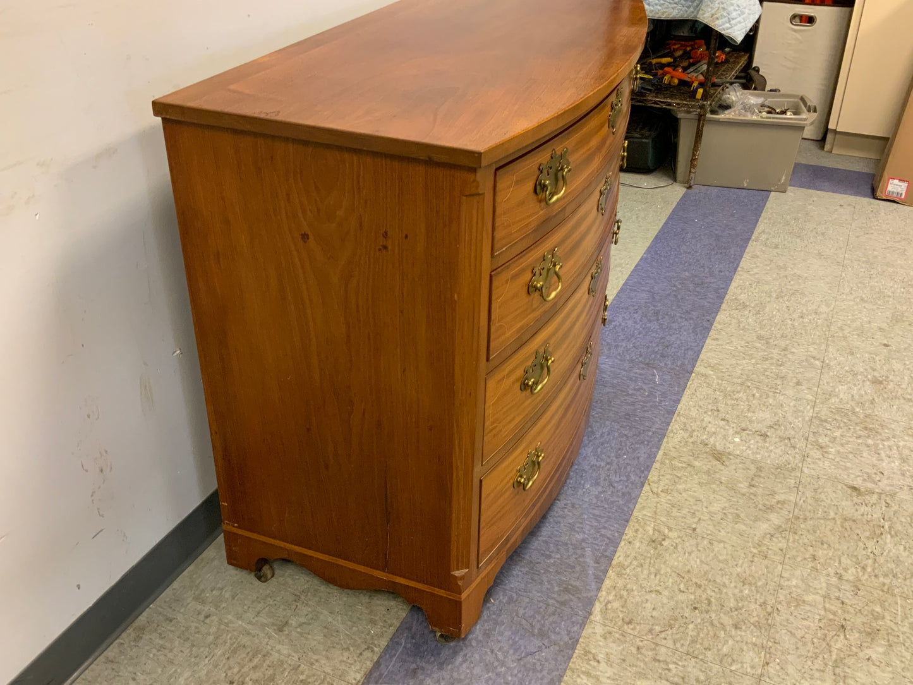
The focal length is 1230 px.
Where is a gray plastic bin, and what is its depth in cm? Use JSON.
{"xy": [746, 145], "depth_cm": 380.6}
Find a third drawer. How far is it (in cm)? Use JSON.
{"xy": [537, 365], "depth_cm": 225.5}
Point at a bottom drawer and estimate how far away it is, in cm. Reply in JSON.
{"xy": [535, 459], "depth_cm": 235.8}
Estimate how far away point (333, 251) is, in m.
2.065
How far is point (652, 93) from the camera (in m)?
3.783
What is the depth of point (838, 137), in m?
4.184
